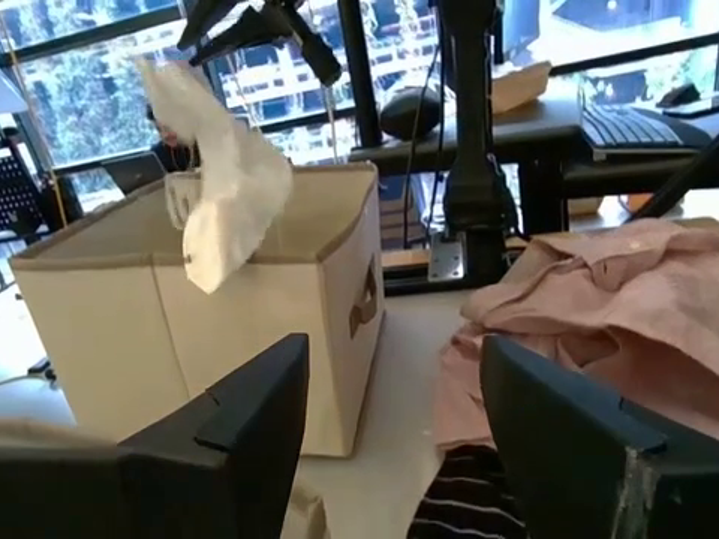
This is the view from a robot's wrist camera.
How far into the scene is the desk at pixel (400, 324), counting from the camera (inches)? 25.6 inches from the camera.
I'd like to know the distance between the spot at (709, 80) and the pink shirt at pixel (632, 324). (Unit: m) Roughly 3.779 meters.
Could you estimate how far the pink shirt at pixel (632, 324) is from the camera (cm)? About 41.1 centimeters.
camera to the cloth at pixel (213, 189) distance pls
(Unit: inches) It's 13.4 inches away.
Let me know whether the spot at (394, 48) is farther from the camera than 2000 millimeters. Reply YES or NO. YES
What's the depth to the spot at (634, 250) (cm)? Roughly 53.0 centimeters.
